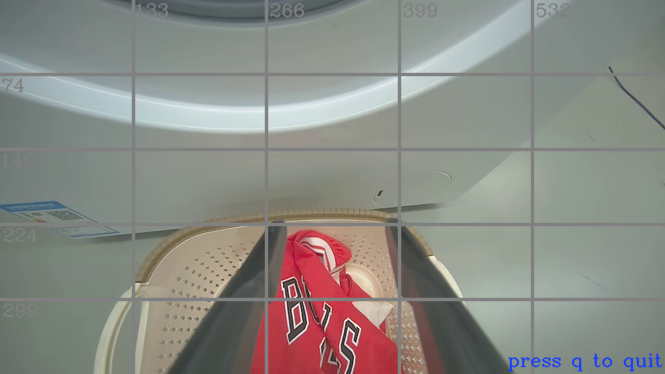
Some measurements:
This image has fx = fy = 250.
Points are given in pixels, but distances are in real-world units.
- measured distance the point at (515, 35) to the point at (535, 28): 0.9 cm
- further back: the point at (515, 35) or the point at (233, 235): The point at (233, 235)
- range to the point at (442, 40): 13.4 cm
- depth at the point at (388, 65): 14.5 cm
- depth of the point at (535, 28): 12.2 cm
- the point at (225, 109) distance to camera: 15.7 cm
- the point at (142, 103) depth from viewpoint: 14.4 cm
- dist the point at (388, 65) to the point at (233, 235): 19.9 cm
